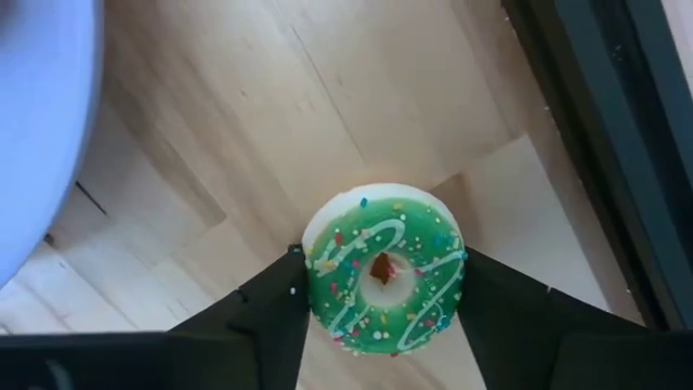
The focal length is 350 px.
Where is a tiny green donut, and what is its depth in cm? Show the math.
Location: (383, 245)
Endpoints: (377, 185), (396, 353)
Size in pixels = sqrt((396 - 377)^2 + (353 - 185)^2) = 169 px
True size: about 4.7 cm
Depth = focal length * true size / size in pixels = 350 * 4.7 / 169 = 9.7 cm
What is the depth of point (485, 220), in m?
0.110
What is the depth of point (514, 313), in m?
0.071
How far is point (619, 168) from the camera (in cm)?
9.3
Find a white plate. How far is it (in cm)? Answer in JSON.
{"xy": [51, 28], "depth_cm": 8.0}
